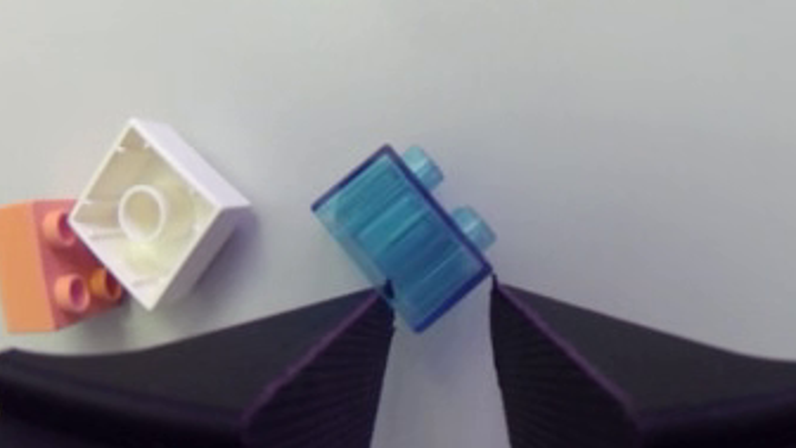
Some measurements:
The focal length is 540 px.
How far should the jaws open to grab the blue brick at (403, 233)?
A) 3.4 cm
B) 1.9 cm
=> B
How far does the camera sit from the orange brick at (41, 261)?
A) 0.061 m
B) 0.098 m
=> B
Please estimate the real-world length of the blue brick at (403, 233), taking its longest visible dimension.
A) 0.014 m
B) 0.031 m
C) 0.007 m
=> B
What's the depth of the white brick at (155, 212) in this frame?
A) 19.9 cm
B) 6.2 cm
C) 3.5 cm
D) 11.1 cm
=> D
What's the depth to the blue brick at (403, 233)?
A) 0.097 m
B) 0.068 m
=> A
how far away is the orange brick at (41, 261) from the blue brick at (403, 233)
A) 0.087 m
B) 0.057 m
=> A
